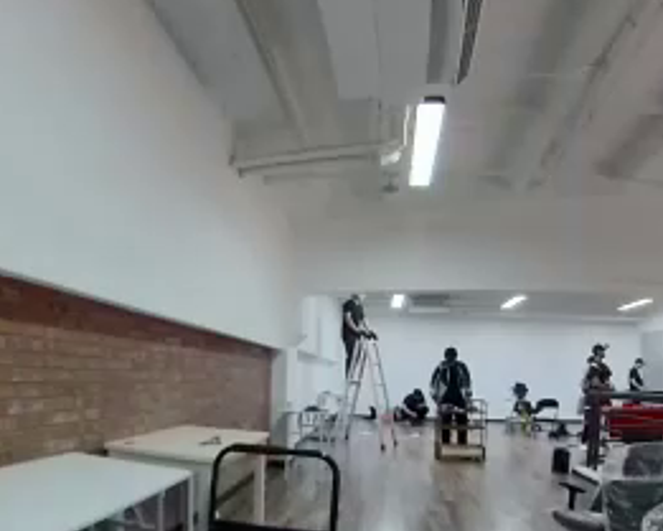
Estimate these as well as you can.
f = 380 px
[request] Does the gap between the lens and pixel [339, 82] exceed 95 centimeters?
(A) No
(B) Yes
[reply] B
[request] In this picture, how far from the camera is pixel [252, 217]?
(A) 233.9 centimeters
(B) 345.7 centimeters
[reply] B
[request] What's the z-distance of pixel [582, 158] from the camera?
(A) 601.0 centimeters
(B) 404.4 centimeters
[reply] B
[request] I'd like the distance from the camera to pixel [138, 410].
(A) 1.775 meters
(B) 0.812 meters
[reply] A
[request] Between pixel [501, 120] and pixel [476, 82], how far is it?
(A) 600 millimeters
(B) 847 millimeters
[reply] A
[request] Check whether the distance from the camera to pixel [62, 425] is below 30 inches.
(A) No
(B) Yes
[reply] A
